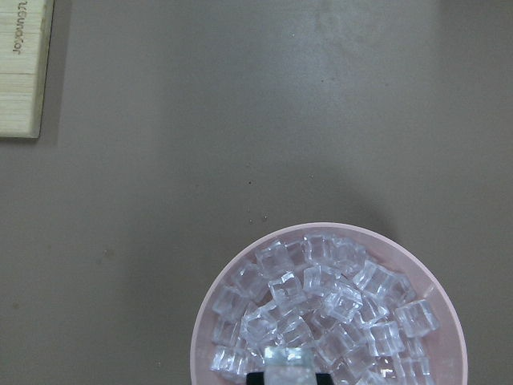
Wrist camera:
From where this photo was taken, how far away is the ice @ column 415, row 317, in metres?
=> The camera is separated from the ice @ column 415, row 317 by 0.297 m.
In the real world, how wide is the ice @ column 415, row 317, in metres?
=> The width of the ice @ column 415, row 317 is 0.027 m.
